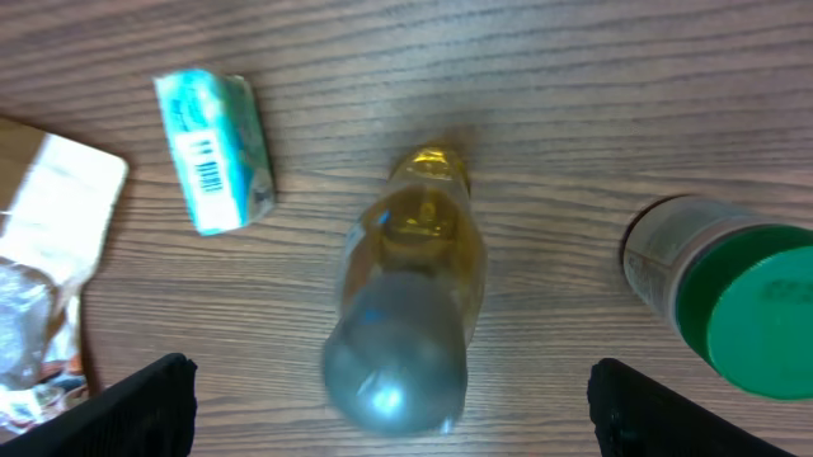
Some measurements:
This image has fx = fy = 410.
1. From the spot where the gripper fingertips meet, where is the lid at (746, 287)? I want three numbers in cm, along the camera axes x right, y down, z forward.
12.7, -1.2, 5.6
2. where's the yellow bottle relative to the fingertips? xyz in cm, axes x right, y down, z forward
0.3, -2.5, 0.5
